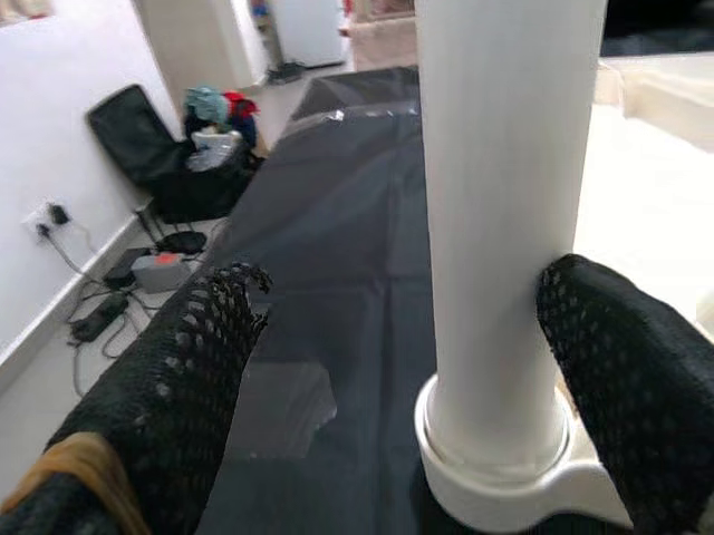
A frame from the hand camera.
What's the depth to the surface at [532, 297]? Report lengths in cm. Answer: Maybe 9.9 centimetres.
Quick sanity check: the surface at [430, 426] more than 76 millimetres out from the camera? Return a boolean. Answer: True
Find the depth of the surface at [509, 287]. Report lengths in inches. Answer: The depth is 3.9 inches.
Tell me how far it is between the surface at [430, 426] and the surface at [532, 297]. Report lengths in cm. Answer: Straight line: 7.5 centimetres.
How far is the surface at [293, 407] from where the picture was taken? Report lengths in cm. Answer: The camera is 21.9 centimetres from the surface at [293, 407].
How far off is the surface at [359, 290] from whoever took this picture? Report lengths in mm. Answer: Depth: 282 millimetres.
